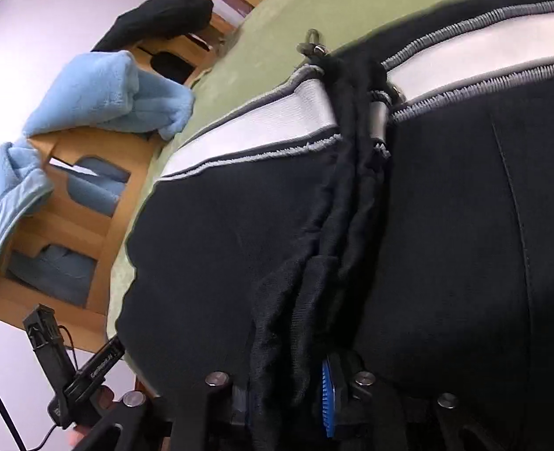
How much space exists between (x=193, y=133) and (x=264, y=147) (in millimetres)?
428

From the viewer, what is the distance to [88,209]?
1.915ft

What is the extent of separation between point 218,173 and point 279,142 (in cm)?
6.7

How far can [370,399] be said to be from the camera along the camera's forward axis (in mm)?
62

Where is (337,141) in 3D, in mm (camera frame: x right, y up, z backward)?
(30, 43, -131)

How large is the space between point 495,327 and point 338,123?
0.117 meters

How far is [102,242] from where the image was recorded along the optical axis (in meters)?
0.589

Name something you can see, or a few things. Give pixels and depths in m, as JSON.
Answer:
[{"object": "pants", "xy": [331, 232], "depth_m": 0.114}, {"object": "headboard", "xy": [80, 204], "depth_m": 0.569}]

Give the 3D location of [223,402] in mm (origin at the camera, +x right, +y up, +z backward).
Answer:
(-17, -51, -67)

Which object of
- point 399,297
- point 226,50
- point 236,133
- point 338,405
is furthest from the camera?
point 226,50

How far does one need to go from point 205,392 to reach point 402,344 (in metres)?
0.075

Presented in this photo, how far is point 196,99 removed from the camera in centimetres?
73.9

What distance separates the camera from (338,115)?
0.434ft

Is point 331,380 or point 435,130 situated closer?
point 331,380

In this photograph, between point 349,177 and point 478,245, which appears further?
point 349,177

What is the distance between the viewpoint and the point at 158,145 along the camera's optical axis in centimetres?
73.0

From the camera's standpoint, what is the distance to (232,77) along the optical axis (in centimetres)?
53.7

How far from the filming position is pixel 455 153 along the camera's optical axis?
10.4cm
